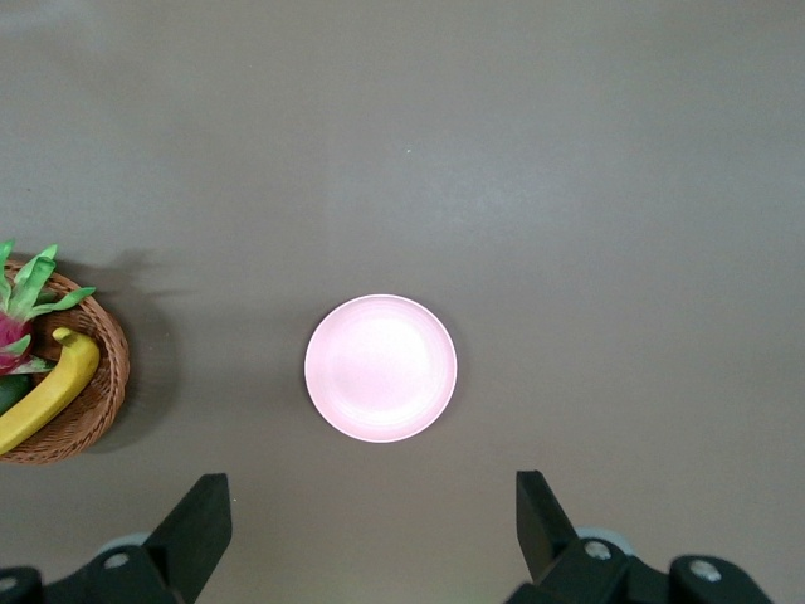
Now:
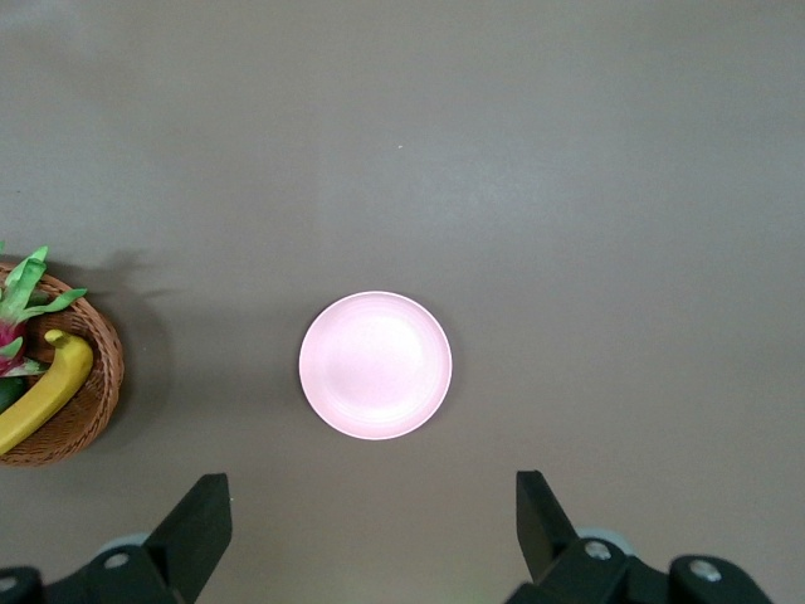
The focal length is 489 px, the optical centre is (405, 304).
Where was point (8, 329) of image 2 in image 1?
[16, 326]
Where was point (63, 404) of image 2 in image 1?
[69, 402]
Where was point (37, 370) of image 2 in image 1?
[43, 368]
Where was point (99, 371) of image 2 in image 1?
[106, 370]
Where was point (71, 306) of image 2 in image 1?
[79, 304]
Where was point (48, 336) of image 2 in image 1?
[56, 334]
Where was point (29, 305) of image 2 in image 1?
[37, 302]
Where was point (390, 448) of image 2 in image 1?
[394, 451]
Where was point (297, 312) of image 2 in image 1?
[303, 314]
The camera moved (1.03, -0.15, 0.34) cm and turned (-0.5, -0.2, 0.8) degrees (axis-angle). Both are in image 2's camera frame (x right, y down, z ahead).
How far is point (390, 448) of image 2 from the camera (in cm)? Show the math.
In image 1: (394, 451)
Lens distortion: small
With the camera's turn undone = (394, 451) rotated by (0.5, 0.2, -0.8) degrees = (398, 446)
Disparity in x = 398 - 390 = 8 px, too small to triangulate
Depth: about 66.8 cm
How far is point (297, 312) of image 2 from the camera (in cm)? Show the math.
In image 1: (303, 314)
Lens distortion: small
With the camera's turn undone = (303, 314) rotated by (0.5, 0.2, -0.8) degrees = (305, 311)
Disparity in x = 305 - 297 = 8 px, too small to triangulate
Depth: about 64.0 cm
